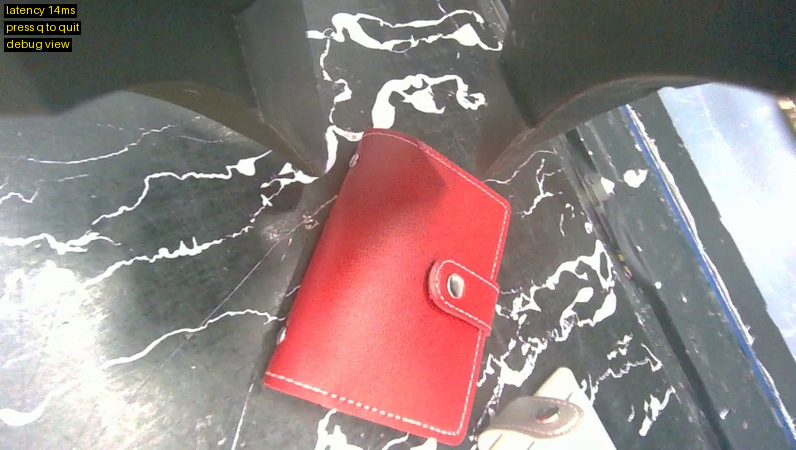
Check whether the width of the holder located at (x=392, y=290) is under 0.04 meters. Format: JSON {"answer": false}
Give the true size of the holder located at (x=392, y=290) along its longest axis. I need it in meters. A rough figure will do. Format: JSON {"answer_m": 0.10}
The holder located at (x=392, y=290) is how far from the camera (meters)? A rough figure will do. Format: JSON {"answer_m": 0.15}
